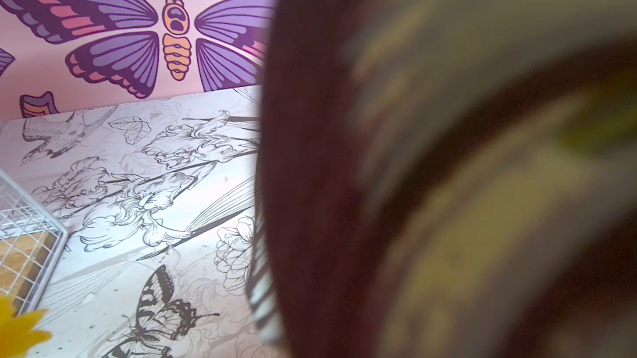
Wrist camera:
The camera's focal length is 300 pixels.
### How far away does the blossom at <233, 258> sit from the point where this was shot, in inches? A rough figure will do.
It's about 9 in away.

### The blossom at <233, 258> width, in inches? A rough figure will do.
Probably around 1 in.

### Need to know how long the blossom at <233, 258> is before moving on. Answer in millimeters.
My estimate is 53 mm.

